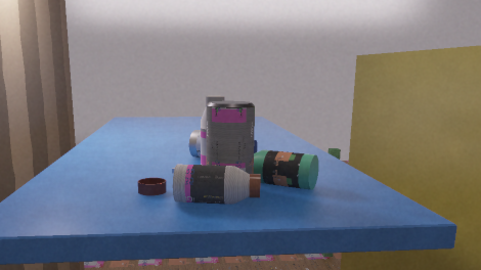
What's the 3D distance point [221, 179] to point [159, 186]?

10.3 cm.

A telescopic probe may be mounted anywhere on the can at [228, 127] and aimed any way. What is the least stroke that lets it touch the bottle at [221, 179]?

0.8 cm.

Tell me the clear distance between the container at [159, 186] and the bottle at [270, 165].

11.2 cm.

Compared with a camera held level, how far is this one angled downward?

8°.

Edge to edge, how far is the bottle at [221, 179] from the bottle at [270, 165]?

6.3 cm.

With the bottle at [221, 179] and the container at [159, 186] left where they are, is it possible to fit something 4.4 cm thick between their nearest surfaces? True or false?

False.

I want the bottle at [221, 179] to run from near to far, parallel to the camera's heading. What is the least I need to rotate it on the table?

86°.

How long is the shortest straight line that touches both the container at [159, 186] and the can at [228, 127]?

5.5 cm.

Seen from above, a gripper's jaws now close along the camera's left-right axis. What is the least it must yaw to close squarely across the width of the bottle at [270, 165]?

65°.

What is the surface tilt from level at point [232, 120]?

90°.

